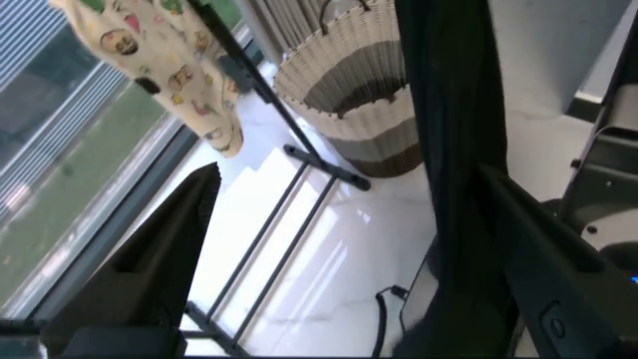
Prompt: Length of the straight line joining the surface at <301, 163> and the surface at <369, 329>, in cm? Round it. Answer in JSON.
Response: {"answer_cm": 66}

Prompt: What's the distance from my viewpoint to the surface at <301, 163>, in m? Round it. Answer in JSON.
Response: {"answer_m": 1.32}

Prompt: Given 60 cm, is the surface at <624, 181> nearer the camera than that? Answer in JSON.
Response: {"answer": true}

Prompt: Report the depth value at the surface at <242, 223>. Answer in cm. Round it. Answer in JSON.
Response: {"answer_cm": 129}

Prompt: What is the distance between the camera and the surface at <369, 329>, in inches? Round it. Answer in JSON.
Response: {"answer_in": 39}

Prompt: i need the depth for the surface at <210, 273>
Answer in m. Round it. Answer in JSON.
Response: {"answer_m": 1.25}

